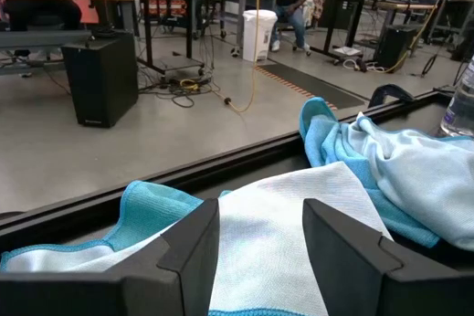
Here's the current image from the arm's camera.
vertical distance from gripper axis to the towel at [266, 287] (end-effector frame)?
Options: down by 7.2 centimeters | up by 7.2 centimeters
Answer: down by 7.2 centimeters
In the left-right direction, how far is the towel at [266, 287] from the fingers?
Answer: Right by 0.7 centimeters
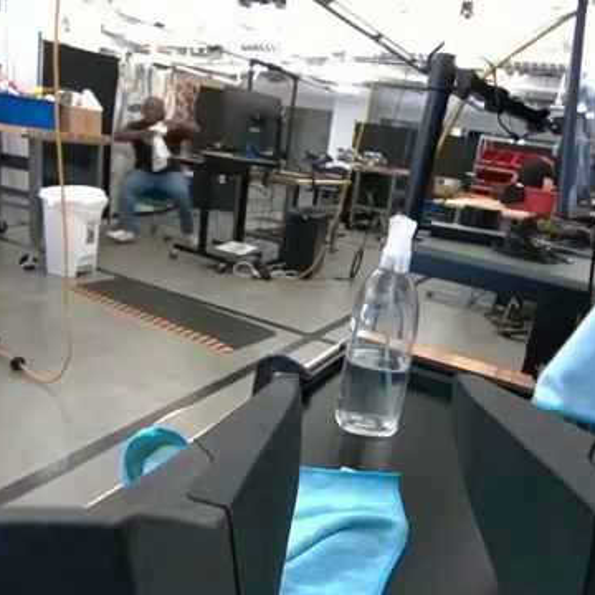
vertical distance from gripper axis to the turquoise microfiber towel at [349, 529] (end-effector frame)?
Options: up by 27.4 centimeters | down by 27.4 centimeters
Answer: down by 27.4 centimeters
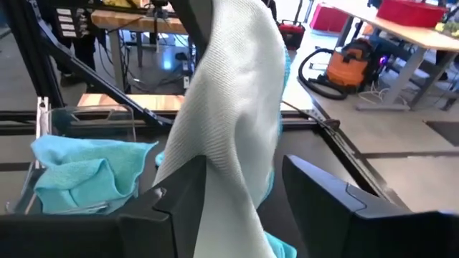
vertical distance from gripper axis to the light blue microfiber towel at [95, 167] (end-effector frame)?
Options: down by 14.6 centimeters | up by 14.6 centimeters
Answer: down by 14.6 centimeters
